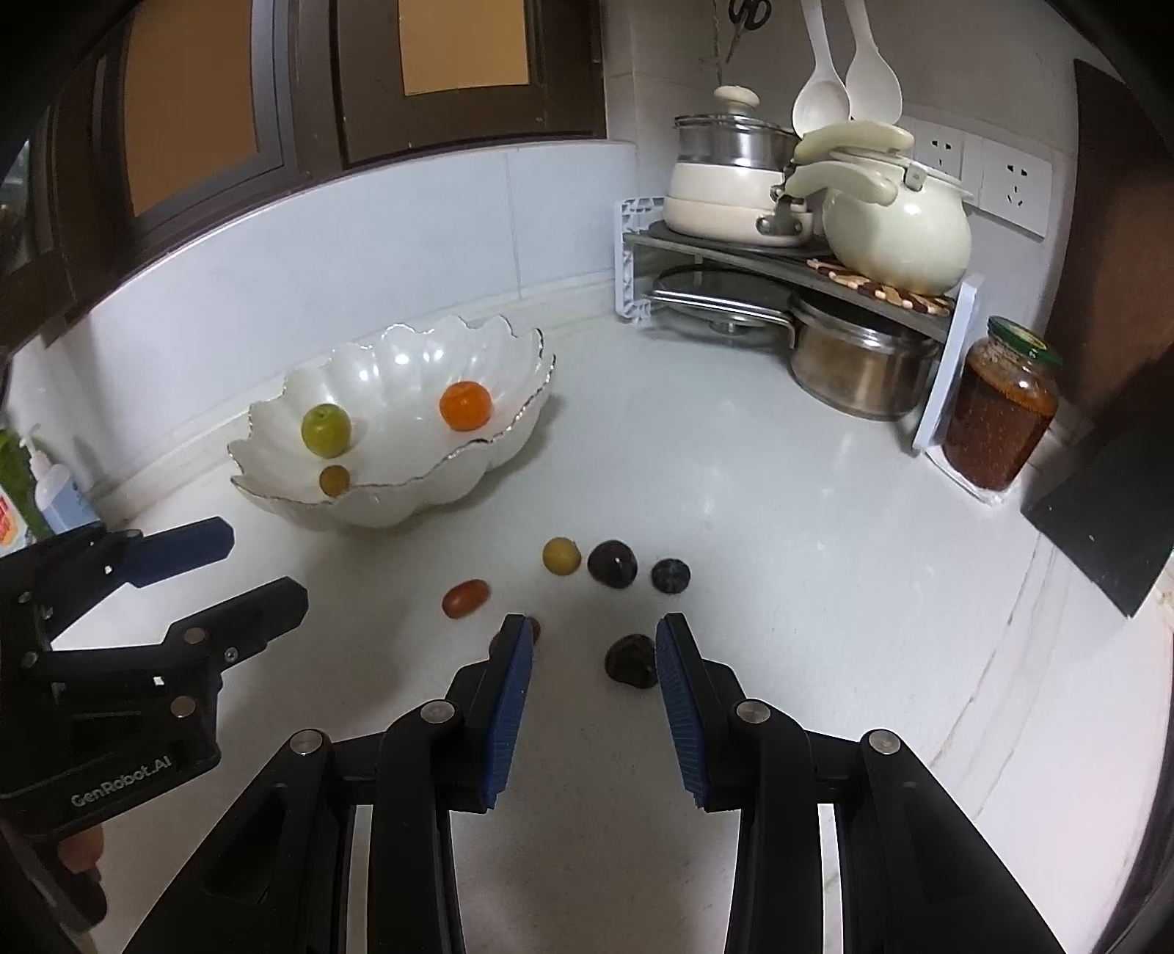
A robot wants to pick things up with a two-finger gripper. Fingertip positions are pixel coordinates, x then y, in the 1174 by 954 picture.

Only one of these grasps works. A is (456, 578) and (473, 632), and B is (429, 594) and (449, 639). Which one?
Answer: A

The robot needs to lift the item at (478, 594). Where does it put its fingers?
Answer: [[457, 581], [479, 625]]

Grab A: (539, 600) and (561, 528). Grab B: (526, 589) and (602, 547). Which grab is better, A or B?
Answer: A

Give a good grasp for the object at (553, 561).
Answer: [[533, 593], [591, 536]]

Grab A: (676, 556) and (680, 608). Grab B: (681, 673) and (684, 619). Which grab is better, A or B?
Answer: A

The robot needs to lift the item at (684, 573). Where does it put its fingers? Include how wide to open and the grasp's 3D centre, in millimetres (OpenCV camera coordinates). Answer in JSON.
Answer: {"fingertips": [[668, 608], [670, 556]], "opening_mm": 38, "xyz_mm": [44, 44, 259]}

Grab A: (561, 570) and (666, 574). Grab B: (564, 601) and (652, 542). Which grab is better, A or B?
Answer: B

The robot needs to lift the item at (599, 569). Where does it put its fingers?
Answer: [[593, 613], [630, 536]]

